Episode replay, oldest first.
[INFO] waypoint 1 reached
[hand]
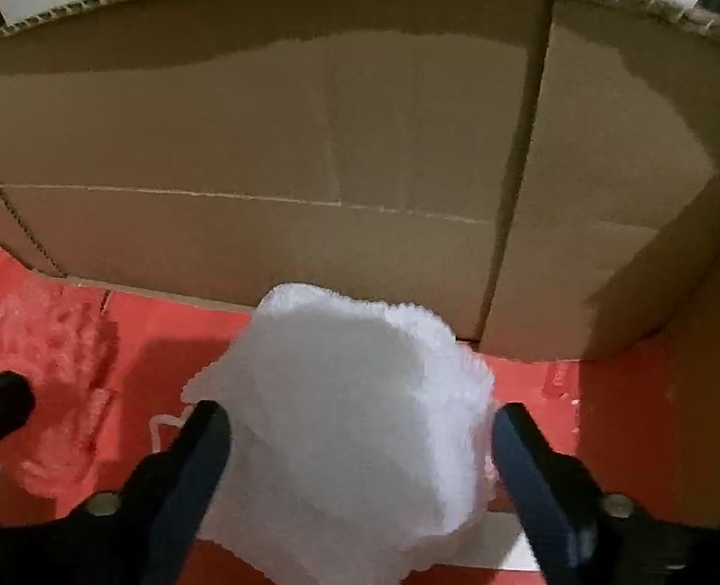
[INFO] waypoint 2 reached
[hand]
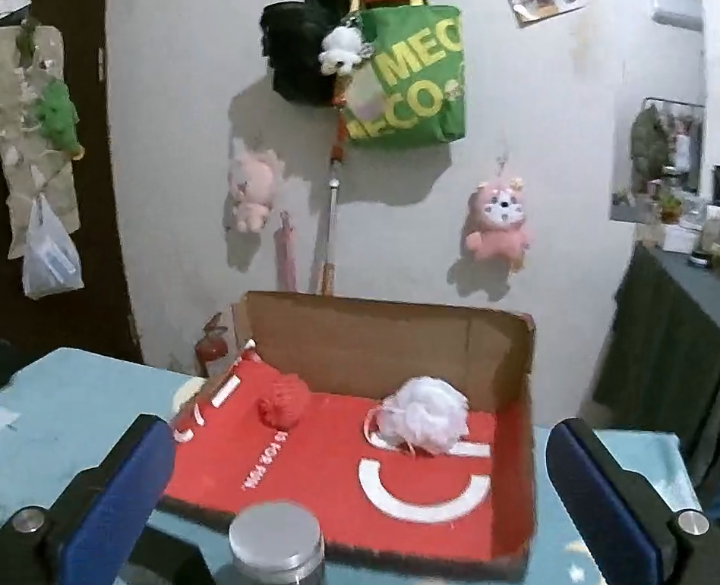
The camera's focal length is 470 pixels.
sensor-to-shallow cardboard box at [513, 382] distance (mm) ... 530
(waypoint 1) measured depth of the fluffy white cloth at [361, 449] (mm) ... 107
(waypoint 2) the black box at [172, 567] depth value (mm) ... 275
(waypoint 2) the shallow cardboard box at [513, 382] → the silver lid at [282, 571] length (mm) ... 381
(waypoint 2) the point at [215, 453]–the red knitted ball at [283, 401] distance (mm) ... 98
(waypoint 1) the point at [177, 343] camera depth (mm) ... 188
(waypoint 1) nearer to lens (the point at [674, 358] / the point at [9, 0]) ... point at [674, 358]
